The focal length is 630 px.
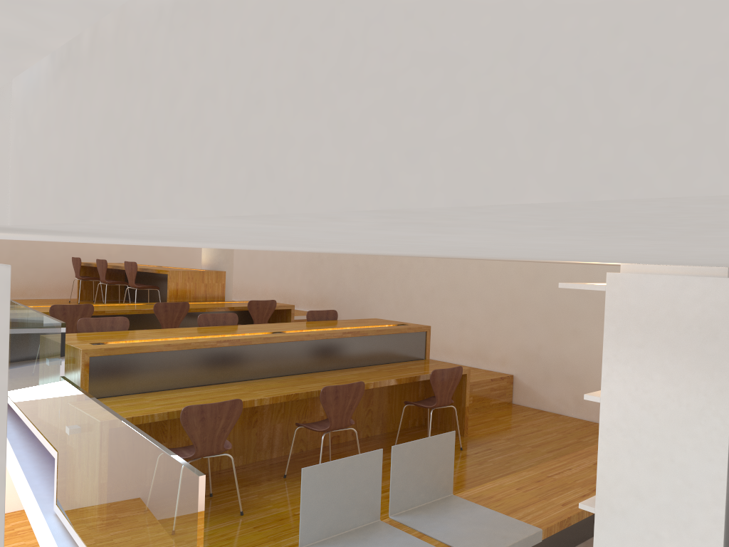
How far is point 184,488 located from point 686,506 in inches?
63.9

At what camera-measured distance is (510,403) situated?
22.7 feet

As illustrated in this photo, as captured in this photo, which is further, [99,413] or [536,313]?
[536,313]

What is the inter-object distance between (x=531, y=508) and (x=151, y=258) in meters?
9.37

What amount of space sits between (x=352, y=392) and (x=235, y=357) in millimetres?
922

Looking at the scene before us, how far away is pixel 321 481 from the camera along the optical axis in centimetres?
264

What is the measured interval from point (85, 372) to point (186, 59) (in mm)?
4005

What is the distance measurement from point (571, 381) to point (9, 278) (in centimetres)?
651

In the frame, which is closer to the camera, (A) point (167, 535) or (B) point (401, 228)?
(B) point (401, 228)

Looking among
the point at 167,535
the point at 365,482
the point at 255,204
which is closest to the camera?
the point at 255,204

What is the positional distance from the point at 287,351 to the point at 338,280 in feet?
14.1

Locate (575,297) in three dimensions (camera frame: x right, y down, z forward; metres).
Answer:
(2.15, 0.24, 6.42)

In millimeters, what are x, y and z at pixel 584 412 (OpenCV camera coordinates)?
(2208, 1395, 6326)

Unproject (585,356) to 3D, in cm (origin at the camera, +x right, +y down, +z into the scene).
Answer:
(222, 83, 633)

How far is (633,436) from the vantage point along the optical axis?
5.84 ft

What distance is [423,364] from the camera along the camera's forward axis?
566cm

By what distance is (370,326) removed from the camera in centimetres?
577

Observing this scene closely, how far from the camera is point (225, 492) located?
4.04m

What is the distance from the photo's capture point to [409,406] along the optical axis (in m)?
5.77

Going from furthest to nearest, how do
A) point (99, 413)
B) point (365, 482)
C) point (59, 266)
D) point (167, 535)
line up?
point (59, 266) → point (99, 413) → point (365, 482) → point (167, 535)

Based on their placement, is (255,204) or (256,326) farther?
(256,326)

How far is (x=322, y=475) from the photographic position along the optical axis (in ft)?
8.67

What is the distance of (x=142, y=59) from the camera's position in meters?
0.27
